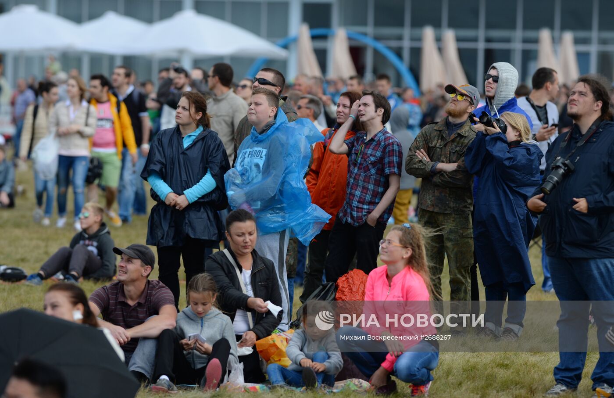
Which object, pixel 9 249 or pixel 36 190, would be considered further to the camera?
pixel 36 190

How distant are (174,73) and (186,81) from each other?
2750mm

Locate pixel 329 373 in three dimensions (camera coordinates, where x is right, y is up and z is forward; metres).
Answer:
(0.15, -1.18, 10.87)

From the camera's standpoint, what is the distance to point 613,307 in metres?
10.3

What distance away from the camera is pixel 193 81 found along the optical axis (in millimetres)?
24266

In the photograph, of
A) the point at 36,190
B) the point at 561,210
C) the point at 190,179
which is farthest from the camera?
the point at 36,190

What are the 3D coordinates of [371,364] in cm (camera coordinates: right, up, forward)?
(44, -113, 1100)

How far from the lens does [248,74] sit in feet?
187

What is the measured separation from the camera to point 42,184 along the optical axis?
24734 mm

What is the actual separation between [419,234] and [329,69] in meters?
51.1

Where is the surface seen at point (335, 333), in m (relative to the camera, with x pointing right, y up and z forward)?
(0.20, -0.94, 11.27)

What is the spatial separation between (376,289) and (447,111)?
285 cm

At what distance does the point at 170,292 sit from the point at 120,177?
1403cm

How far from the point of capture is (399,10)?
2466 inches

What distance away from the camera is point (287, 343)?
449 inches

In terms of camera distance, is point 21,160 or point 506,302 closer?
point 506,302

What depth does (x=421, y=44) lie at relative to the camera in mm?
62031

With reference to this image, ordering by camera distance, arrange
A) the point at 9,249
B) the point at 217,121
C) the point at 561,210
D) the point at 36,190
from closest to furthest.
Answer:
the point at 561,210 → the point at 217,121 → the point at 9,249 → the point at 36,190

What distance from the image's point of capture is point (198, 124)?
1384 cm

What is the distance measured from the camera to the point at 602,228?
1032 centimetres

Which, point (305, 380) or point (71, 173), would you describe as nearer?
point (305, 380)

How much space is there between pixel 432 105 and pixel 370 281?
2778 centimetres

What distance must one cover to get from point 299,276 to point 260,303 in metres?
6.47
